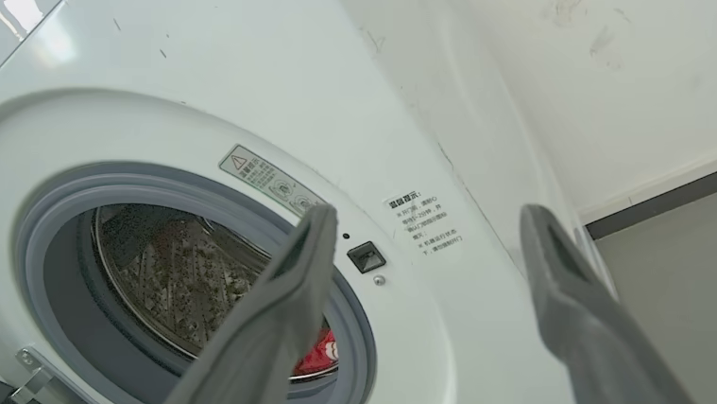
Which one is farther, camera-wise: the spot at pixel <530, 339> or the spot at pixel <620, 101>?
spot at pixel <620, 101>

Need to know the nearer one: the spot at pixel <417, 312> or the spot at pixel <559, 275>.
spot at pixel <559, 275>

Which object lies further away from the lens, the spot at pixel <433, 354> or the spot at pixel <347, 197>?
spot at pixel <433, 354>

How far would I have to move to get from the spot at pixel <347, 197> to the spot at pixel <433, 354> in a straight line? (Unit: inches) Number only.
6.1

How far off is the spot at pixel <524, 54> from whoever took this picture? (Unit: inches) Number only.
31.0

